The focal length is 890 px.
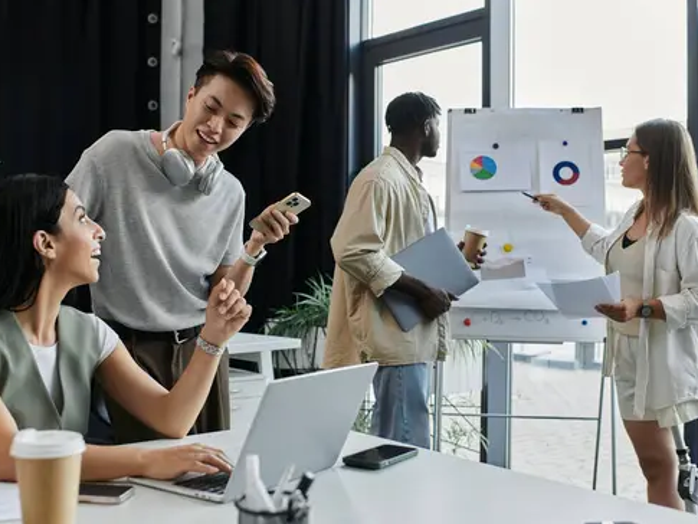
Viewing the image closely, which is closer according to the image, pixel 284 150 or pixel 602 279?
pixel 602 279

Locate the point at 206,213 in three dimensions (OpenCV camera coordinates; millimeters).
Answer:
(-329, -111, 2041)

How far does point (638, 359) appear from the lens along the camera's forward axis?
101 inches

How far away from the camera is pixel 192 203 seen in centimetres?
203

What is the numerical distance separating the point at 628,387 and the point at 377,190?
94cm

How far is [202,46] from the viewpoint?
449 centimetres

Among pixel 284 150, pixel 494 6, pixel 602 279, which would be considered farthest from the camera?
pixel 284 150

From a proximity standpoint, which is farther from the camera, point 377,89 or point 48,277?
point 377,89

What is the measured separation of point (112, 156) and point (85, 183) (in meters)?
0.09

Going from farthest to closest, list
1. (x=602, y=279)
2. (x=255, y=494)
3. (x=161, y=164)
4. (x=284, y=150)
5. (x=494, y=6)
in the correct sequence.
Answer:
(x=284, y=150)
(x=494, y=6)
(x=602, y=279)
(x=161, y=164)
(x=255, y=494)

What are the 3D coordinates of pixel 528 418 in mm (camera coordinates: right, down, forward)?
(675, 586, 3348)

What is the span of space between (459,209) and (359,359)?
2.49 feet

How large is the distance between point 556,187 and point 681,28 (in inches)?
27.8

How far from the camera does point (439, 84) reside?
3.92m

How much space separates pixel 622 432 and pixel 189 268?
79.4 inches

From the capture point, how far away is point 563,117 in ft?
10.2

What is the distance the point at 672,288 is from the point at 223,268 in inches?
52.0

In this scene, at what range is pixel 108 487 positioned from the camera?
1263 mm

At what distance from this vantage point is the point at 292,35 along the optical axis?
4245 mm

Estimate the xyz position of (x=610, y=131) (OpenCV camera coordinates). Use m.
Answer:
(0.99, -0.49, 3.37)

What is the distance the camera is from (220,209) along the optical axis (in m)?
2.09

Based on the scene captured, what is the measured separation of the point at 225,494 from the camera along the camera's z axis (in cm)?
122

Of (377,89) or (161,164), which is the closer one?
(161,164)
